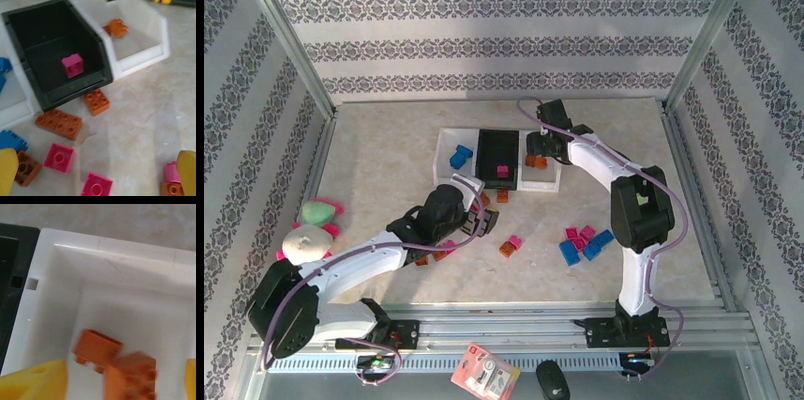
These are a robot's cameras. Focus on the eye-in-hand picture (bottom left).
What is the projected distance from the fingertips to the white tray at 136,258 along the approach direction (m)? 0.05 metres
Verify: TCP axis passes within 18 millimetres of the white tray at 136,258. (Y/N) N
